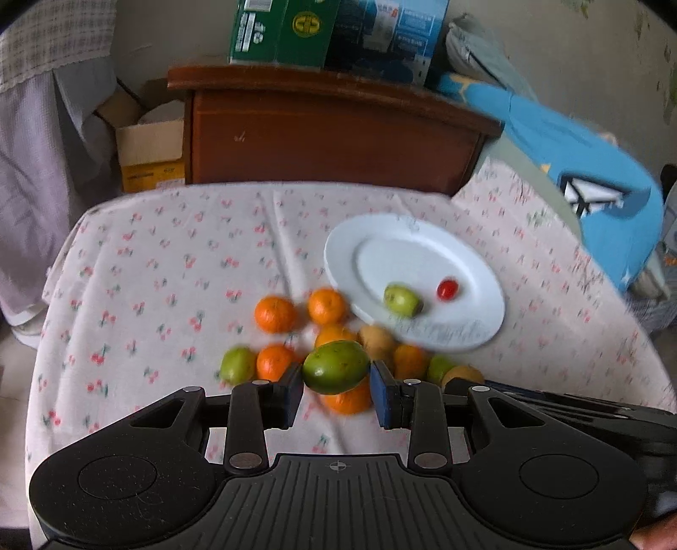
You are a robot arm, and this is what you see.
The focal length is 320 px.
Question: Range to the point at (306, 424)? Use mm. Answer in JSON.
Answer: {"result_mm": 195}

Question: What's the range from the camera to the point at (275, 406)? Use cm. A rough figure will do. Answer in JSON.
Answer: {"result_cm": 10}

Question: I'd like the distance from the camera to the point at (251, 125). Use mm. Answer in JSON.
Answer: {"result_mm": 344}

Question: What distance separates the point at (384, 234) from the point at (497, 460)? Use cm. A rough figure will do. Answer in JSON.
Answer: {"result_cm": 33}

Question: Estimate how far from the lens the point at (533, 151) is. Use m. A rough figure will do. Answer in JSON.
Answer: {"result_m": 0.37}

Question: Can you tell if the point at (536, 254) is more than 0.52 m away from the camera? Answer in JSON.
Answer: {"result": false}

